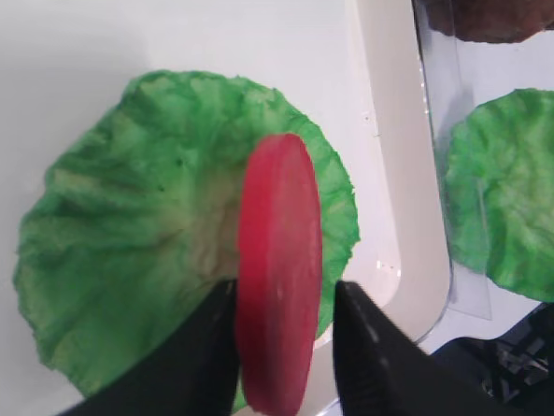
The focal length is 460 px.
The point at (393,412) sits 68 millimeters from the camera.
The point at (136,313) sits 144 millimeters from the camera.
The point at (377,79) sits 216 millimeters from the camera.
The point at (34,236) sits 124 millimeters from the camera.
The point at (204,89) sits 146 millimeters from the camera.
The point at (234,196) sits 159 millimeters from the camera.
